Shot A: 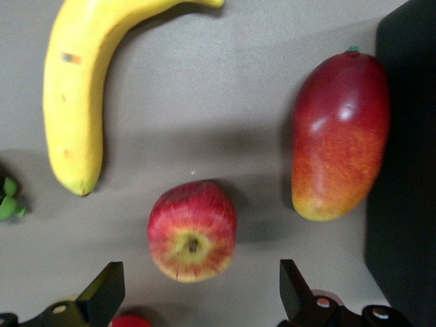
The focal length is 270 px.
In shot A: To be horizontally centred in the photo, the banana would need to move right.
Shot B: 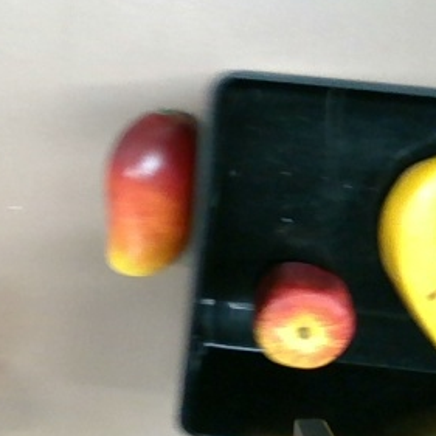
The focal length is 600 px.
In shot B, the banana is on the right.
